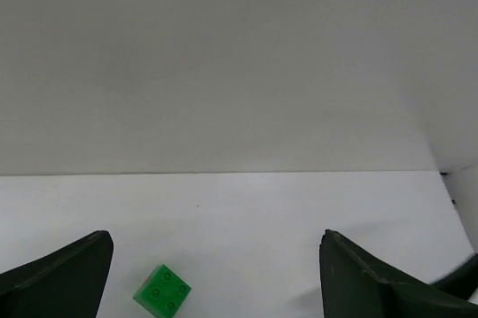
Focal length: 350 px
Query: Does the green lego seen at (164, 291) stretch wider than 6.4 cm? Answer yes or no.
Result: no
